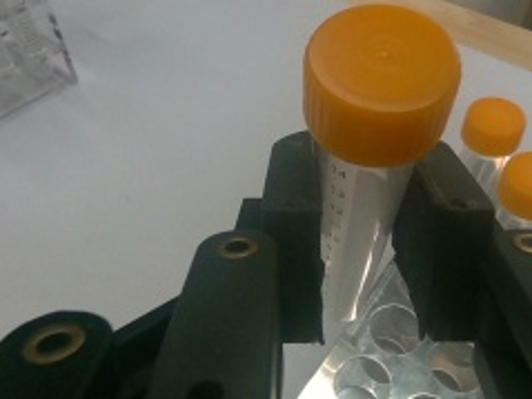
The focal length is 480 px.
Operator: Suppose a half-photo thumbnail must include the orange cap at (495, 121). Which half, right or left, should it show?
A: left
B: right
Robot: B
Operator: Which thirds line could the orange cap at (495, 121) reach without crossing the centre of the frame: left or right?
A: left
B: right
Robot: B
